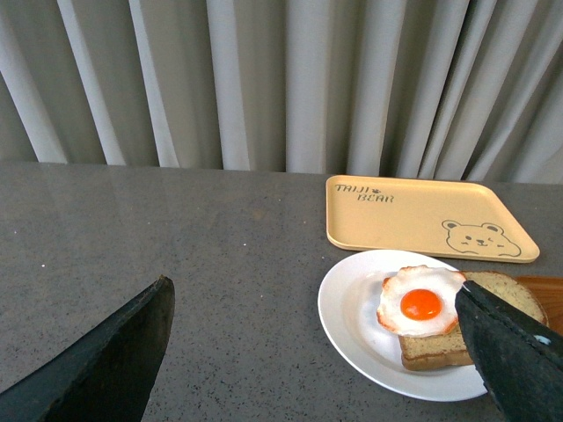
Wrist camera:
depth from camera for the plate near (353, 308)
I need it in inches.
approximately 15.9 inches
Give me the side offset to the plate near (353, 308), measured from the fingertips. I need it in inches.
right 2.9 inches
